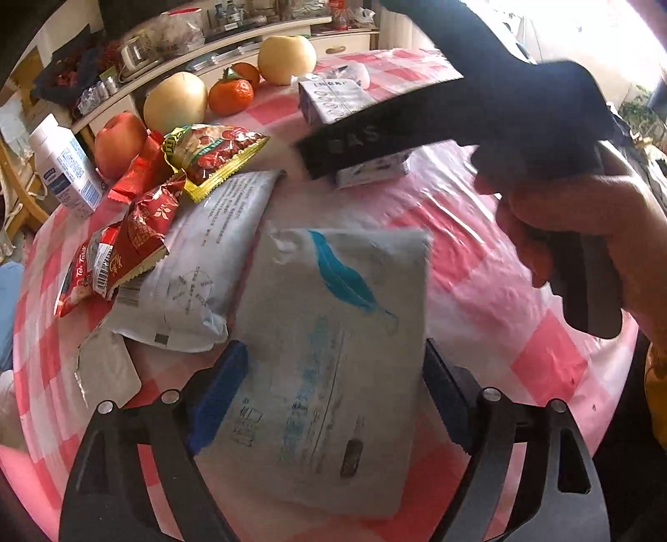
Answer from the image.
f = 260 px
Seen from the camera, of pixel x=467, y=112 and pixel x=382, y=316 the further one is pixel x=382, y=316.
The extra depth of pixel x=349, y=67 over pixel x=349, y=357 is 12.0 centimeters.
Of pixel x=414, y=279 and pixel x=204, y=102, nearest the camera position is pixel x=414, y=279.
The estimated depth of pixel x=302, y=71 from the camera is 26.0 centimeters.
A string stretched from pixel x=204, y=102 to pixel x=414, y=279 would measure 28.8 centimeters.
